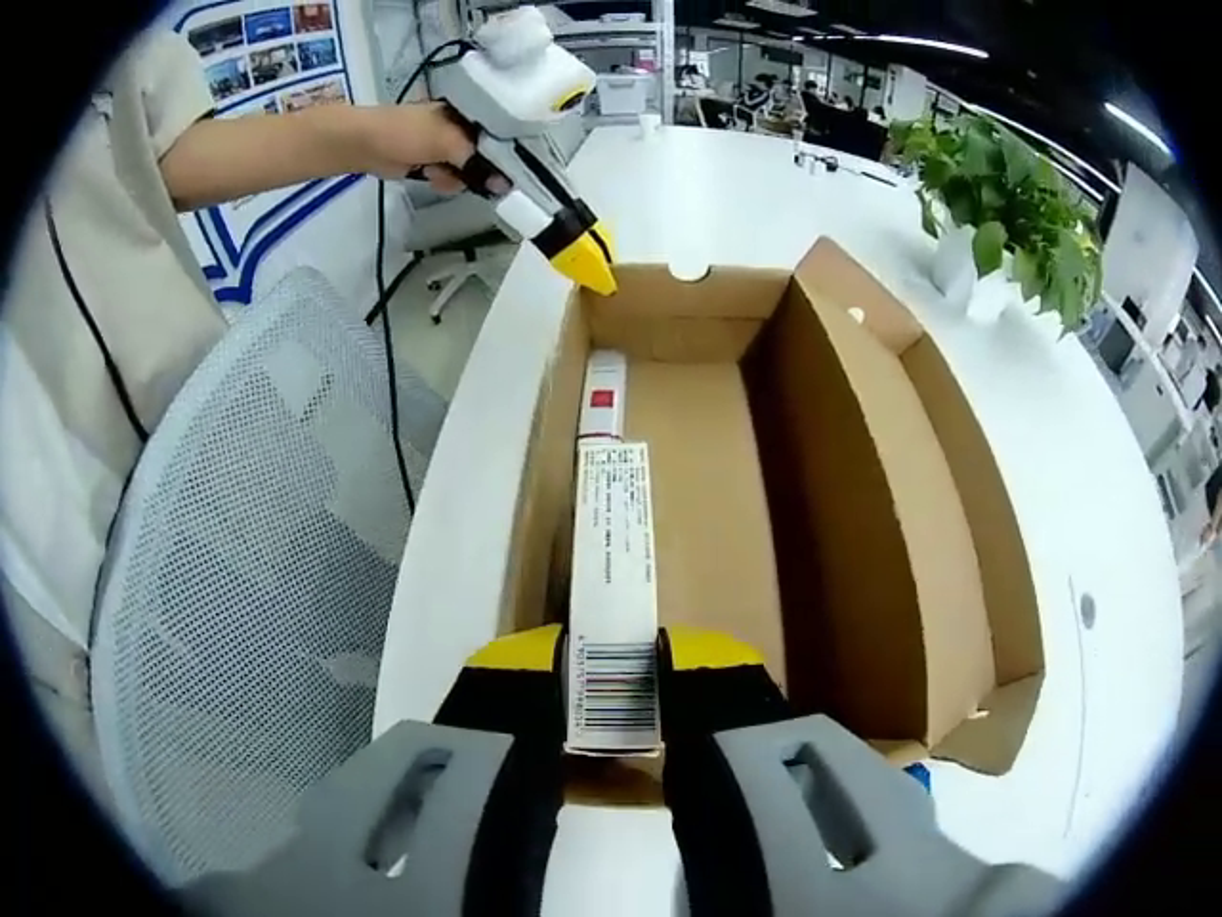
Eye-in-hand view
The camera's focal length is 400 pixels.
What's the grasp width for the soft tube? [cm] Number only. Answer: 2.6
how far is the shoe box at (867, 478) from the soft tube at (615, 574) in real life
[cm] Number only. Answer: 12.8
what is distance of the shoe box to the camera
[cm] Number only. Answer: 16.2
